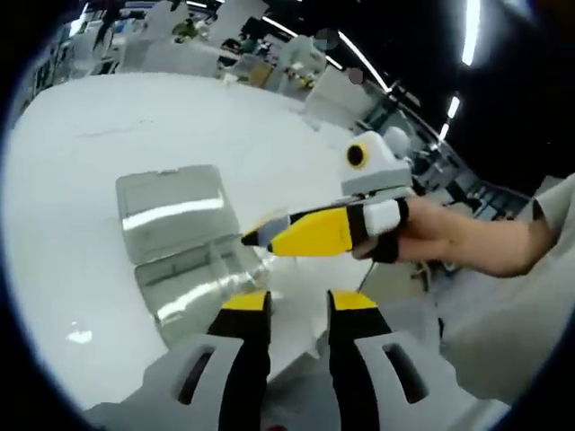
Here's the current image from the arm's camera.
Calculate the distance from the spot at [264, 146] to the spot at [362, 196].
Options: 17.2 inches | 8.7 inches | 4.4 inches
17.2 inches
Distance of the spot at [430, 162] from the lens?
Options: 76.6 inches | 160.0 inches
160.0 inches
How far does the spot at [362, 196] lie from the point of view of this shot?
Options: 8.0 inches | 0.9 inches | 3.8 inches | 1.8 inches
8.0 inches
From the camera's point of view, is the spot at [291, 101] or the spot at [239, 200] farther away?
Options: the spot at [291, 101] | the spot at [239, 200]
the spot at [291, 101]
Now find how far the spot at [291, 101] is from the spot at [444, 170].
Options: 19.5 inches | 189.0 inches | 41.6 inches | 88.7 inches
189.0 inches
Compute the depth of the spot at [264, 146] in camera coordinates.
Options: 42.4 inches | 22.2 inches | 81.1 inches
22.2 inches
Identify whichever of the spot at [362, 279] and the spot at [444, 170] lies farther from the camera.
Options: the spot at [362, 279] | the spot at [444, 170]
the spot at [444, 170]
